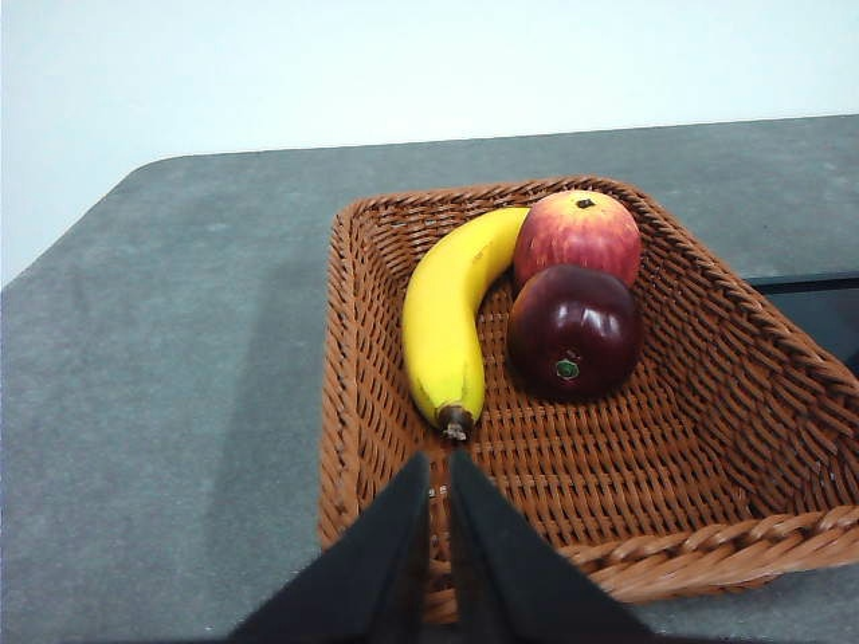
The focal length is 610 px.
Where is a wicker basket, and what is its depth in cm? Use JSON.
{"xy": [705, 479], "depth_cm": 25.3}
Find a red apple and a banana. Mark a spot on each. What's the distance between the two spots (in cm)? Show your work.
Red apple: at (585, 228), depth ~ 31.7 cm
Banana: at (451, 278), depth ~ 32.3 cm
Offset across the image ~ 7.4 cm
Depth offset = 32.3 - 31.7 = 0.6 cm
Straight-line distance = sqrt(offset across the image**2 + depth offset**2) = sqrt(7.4**2 + 0.6**2) = 7.4 cm
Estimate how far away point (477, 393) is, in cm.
26.1
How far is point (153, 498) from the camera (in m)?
0.270
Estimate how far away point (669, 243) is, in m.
0.330
